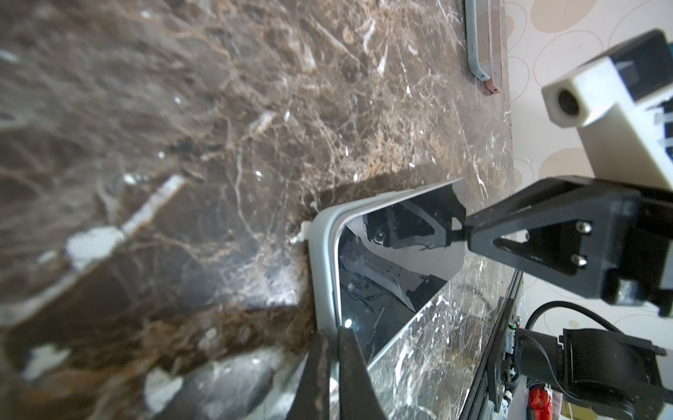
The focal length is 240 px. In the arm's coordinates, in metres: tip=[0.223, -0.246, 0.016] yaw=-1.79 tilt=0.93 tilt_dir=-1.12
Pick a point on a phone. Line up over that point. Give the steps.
Phone: pixel (386, 244)
Going straight down, the gripper lands at: (313, 337)
Error right in the image ≈ 0.038 m
Error up in the image ≈ 0.036 m
Image right, in the arm's axes = (cos(yaw), sin(yaw)) = (cos(-1.79), sin(-1.79)) = (-0.217, -0.976)
Image up, in the arm's axes = (-sin(yaw), cos(yaw)) = (0.976, -0.217)
Move = error right × image right + error up × image up = 0.038 × (-0.217, -0.976) + 0.036 × (0.976, -0.217) = (0.027, -0.045) m
New position = tip + move = (0.223, -0.246) + (0.027, -0.045) = (0.250, -0.291) m
Length of the move = √(0.027² + (-0.045)²) = 0.052 m
Lined up already (within 0.02 m)? 0.052 ≥ 0.02, so no
